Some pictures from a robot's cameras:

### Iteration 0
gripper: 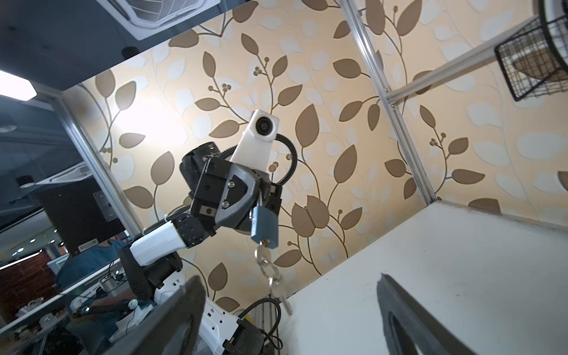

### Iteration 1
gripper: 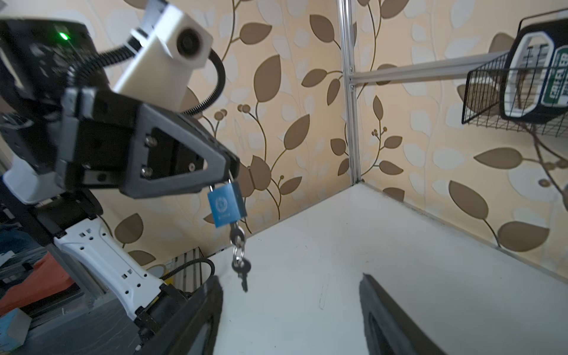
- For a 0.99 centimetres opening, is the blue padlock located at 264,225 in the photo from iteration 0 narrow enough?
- nope
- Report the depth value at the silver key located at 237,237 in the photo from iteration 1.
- 13.4 centimetres
